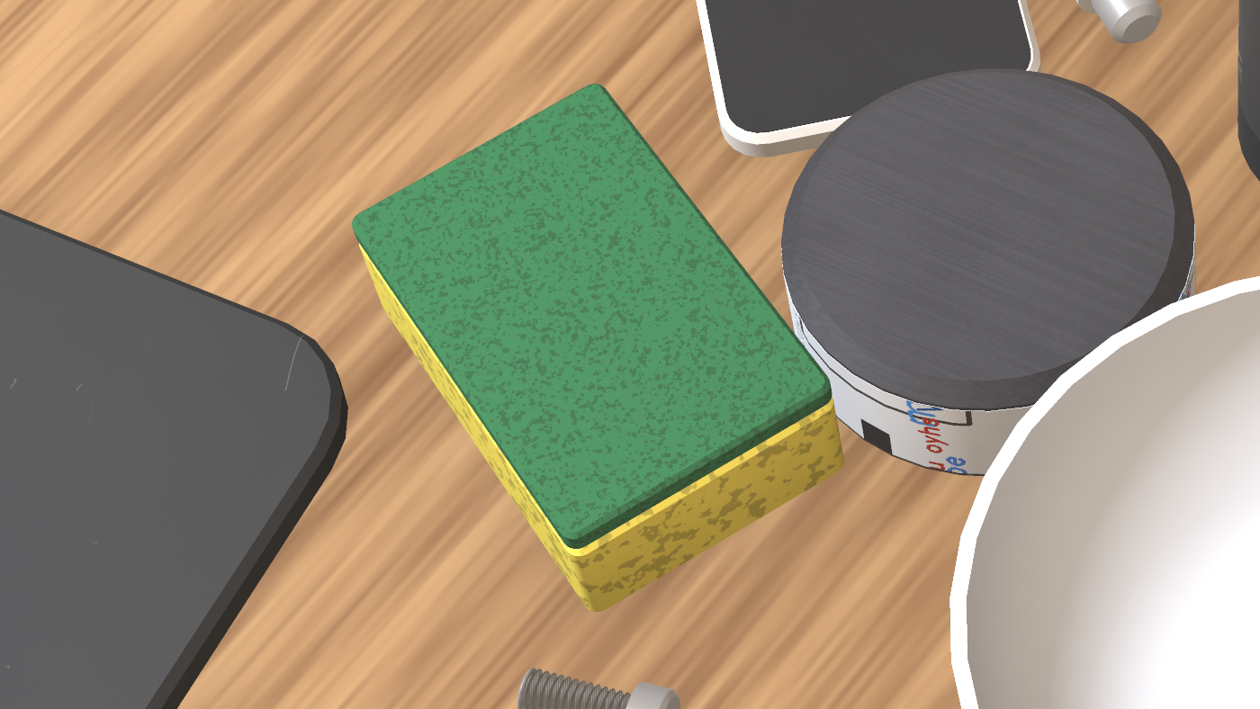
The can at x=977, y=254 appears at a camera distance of 665 millimetres.
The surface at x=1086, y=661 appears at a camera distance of 635 millimetres.
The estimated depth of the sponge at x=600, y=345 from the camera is 668 millimetres.
